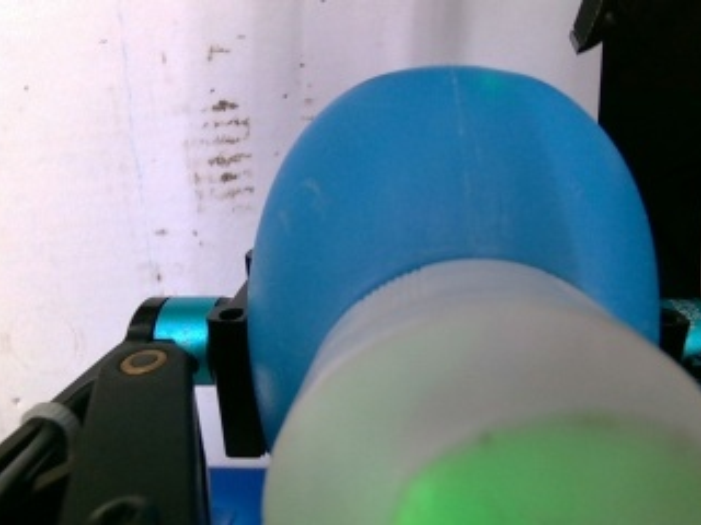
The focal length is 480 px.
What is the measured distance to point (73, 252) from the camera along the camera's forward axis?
0.341m

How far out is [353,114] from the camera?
10.0cm

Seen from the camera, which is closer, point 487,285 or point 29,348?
point 487,285

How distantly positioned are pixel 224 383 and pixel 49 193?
0.976 feet

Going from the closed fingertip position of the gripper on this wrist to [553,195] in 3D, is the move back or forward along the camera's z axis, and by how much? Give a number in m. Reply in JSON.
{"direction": "back", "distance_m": 0.023}

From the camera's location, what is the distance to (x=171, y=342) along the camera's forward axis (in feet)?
0.338

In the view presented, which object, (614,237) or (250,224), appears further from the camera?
(250,224)

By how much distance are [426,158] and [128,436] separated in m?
0.069

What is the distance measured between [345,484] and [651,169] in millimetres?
438

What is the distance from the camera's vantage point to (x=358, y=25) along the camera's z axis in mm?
296

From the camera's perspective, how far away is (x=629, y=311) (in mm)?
88

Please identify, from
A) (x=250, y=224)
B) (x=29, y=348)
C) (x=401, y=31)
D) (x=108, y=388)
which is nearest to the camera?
(x=108, y=388)

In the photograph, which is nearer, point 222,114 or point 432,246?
point 432,246

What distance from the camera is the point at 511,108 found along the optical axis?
0.098 meters

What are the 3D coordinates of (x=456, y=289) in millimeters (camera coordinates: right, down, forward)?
(17, 4, 73)

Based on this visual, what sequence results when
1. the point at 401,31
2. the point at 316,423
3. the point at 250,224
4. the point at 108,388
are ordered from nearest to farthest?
the point at 316,423 → the point at 108,388 → the point at 401,31 → the point at 250,224

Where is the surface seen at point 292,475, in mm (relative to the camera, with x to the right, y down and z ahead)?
(-8, 28, 63)

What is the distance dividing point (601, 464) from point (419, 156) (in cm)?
6.1

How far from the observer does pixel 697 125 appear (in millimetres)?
361

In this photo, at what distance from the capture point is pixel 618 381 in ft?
0.192

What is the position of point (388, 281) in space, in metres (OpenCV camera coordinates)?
(0.007, 0.003, 0.087)

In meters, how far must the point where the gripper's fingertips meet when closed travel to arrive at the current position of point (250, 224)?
0.232

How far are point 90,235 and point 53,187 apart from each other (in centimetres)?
3.9

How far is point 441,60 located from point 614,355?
0.898ft

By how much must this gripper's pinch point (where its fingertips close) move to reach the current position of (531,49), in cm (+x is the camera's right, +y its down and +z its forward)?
(9.6, -14.1, 17.7)

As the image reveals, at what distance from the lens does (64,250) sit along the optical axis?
0.341 m

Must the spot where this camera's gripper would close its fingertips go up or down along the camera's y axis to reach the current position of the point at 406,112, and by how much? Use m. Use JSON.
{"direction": "up", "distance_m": 0.038}
